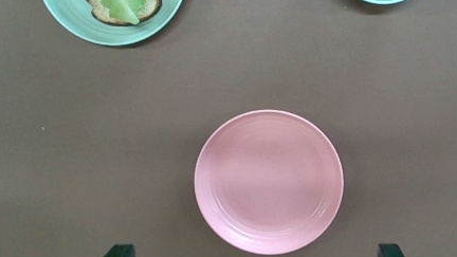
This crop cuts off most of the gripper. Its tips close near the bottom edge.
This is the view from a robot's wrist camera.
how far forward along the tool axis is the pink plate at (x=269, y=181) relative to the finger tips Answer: 15.4 inches
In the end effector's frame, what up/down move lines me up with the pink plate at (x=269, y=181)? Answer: 3.4 inches down
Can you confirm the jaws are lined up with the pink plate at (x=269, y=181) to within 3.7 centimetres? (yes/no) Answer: no
